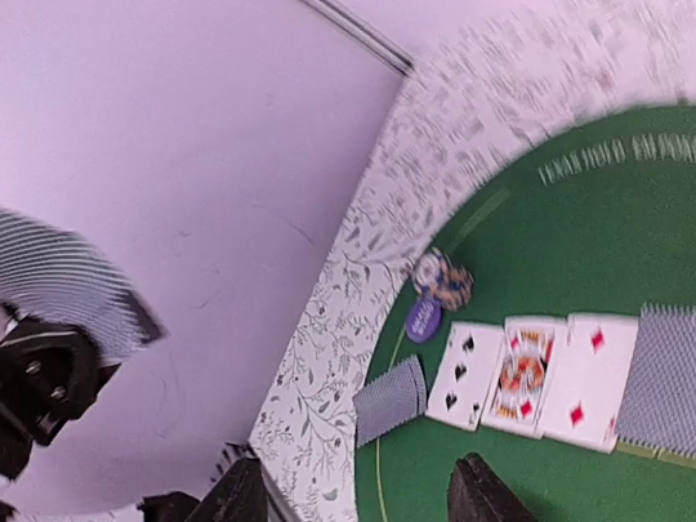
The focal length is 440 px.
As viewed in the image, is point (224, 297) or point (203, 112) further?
point (224, 297)

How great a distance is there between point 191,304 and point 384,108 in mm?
464

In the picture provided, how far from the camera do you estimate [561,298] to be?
30.8cm

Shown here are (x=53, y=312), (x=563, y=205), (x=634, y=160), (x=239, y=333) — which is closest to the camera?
(x=53, y=312)

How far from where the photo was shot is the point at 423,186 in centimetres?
52.6

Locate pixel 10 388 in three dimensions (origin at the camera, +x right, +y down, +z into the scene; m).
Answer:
(-0.206, 0.079, 0.206)

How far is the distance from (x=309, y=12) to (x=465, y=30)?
0.26 metres

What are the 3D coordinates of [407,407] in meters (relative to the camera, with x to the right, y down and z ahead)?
(0.054, 0.132, 0.379)

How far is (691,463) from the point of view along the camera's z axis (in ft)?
0.59

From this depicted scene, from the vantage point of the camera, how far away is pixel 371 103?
732mm

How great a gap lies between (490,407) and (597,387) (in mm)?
88

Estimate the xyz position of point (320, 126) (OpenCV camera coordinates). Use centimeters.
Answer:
(-4.5, -21.8, 69.3)

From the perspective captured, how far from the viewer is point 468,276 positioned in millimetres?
391

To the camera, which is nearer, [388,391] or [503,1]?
[388,391]

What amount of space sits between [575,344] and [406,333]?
7.26 inches

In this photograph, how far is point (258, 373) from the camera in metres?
0.70

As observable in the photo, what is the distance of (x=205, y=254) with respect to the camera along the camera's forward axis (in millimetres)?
635

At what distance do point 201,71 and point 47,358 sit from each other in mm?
513

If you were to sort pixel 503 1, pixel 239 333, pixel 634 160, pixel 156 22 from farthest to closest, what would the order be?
1. pixel 239 333
2. pixel 156 22
3. pixel 503 1
4. pixel 634 160

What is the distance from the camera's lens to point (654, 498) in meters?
0.19

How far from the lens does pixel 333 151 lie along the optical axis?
71.1 cm

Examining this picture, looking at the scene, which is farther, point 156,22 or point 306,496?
point 156,22
